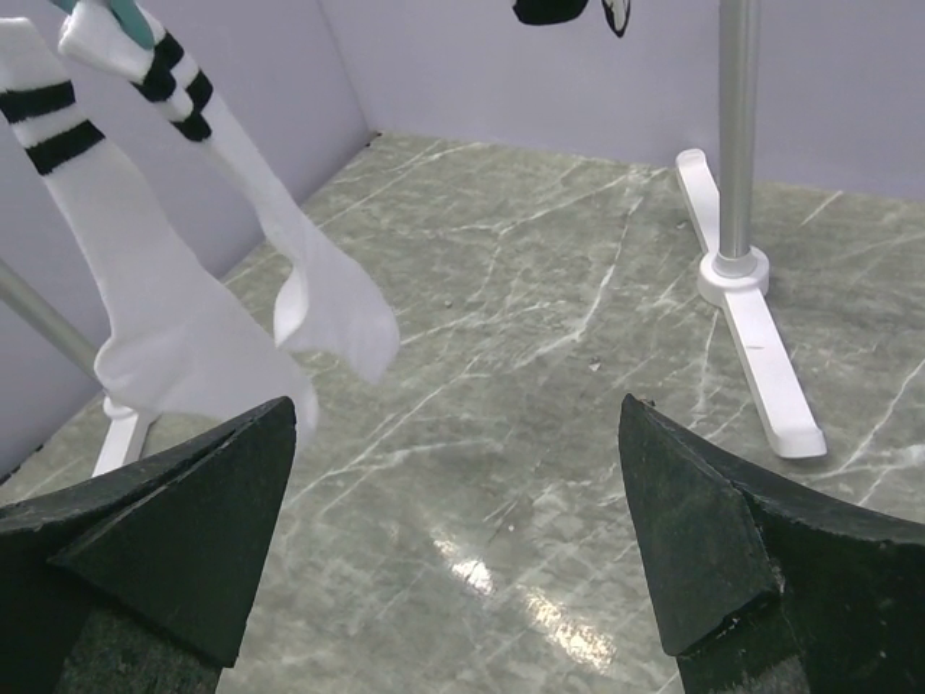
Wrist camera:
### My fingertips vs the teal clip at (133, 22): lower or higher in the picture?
Lower.

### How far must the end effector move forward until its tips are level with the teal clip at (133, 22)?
Approx. 5.2 inches.

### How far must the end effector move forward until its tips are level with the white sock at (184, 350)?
Approx. 3.5 inches.

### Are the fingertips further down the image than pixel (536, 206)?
Yes.

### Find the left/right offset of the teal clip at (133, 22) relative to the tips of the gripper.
Left 4.6 inches.

